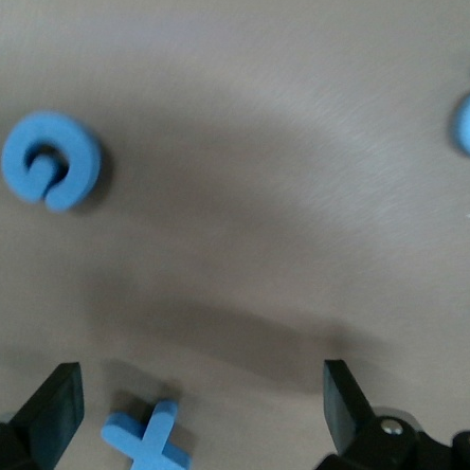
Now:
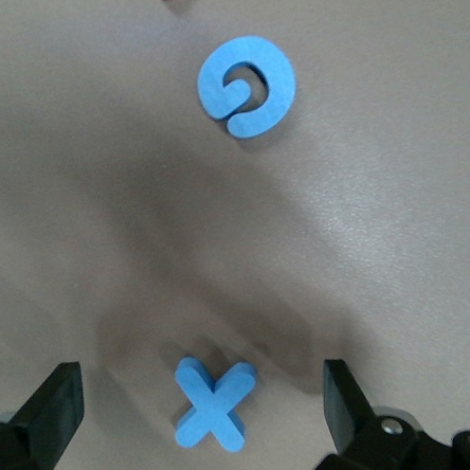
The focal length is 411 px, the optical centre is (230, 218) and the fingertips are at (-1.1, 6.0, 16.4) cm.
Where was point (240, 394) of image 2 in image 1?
[165, 433]
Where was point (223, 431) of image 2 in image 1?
[166, 468]
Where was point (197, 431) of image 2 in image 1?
out of view
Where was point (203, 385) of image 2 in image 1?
[130, 436]
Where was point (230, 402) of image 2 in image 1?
[159, 443]
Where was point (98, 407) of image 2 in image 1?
out of view
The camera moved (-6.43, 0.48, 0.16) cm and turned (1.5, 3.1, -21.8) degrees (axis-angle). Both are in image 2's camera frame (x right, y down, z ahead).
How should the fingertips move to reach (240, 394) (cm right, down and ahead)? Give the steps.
In image 1: (165, 433)
Lens distortion: small
With the camera's turn undone = (165, 433) rotated by (-1.5, -3.1, 21.8) degrees = (62, 405)
Shift in x = 62 − 240 = -178 px
Pixels from centre = 62 − 230 = -168 px
Depth = (focal length × move right − pixels from centre × move ahead) / shift = (411 × (-6.43) − (-168) × 0.16) / (-178) = (-2642.73 − (-26.88)) / (-178) = -2615.85 / (-178) = 14.7 cm
Right of the camera = (x − centre x) × depth / focal length = (240 − 230) × 14.7 / 411 = 0.4 cm
Down from the camera = (y − centre y) × depth / focal length = (394 − 218) × 14.7 / 411 = 6.3 cm
Offset = (right, down, depth) − fingertips = (0.4, 6.3, 14.7) − (-1.1, 6.0, 16.4) = (1.5, 0.3, -1.7) cm
Between the fingers? yes
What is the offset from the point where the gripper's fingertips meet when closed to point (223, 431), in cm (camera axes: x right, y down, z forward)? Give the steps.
In image 1: (166, 468)
Lens distortion: small
With the camera's turn undone = (166, 468) rotated by (-1.5, -3.1, 21.8) degrees = (49, 439)
Shift in x = 49 − 223 = -174 px
Pixels from centre = 49 − 230 = -181 px
Depth = (focal length × move right − pixels from centre × move ahead) / shift = (411 × (-6.43) − (-181) × 0.16) / (-174) = (-2642.73 − (-28.96)) / (-174) = -2613.77 / (-174) = 15.0 cm
Right of the camera = (x − centre x) × depth / focal length = (223 − 230) × 15.0 / 411 = -0.3 cm
Down from the camera = (y − centre y) × depth / focal length = (431 − 218) × 15.0 / 411 = 7.8 cm
Offset = (right, down, depth) − fingertips = (-0.3, 7.8, 15.0) − (-1.1, 6.0, 16.4) = (0.8, 1.8, -1.4) cm
Between the fingers? maybe
